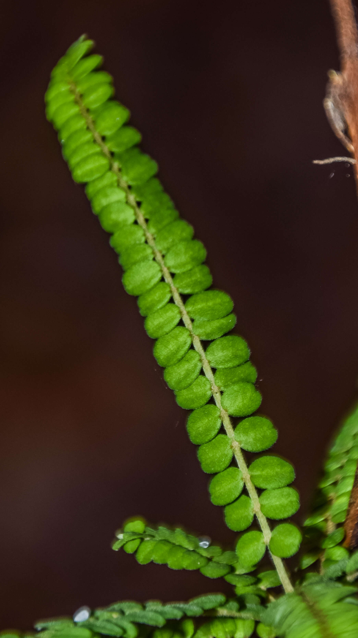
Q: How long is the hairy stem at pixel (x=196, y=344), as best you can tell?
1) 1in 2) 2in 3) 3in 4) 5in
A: 2
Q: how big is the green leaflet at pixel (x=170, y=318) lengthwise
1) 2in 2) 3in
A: 1
